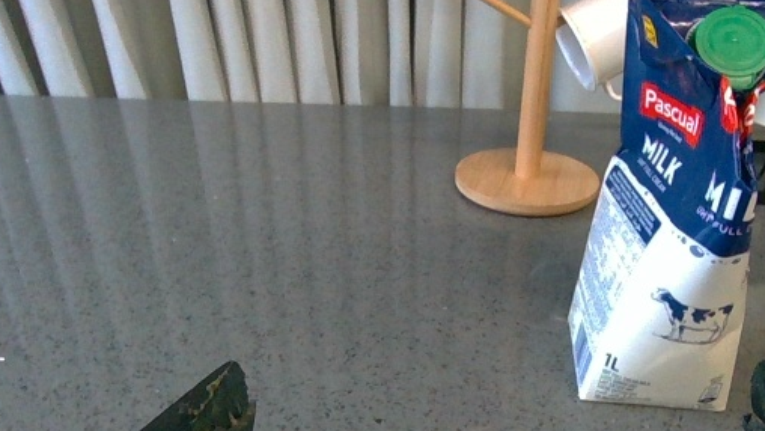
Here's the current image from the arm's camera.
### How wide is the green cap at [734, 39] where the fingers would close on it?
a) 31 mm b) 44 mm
a

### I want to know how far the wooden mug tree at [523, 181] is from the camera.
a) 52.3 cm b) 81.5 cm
a

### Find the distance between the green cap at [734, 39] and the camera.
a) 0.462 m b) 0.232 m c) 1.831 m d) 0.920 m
b

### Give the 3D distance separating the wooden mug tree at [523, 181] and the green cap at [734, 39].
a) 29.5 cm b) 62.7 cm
a

